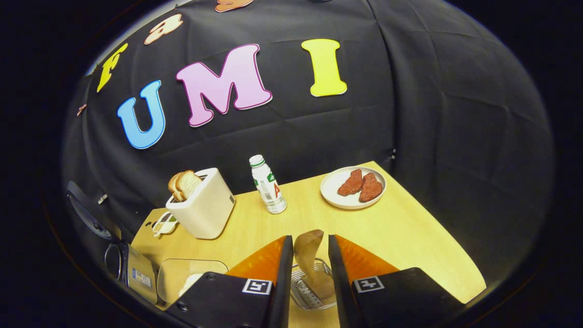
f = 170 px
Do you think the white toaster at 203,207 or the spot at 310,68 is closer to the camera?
the white toaster at 203,207

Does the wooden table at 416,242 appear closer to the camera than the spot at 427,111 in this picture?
yes

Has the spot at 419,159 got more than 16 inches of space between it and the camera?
yes

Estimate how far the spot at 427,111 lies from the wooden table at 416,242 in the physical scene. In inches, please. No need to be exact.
about 25 inches

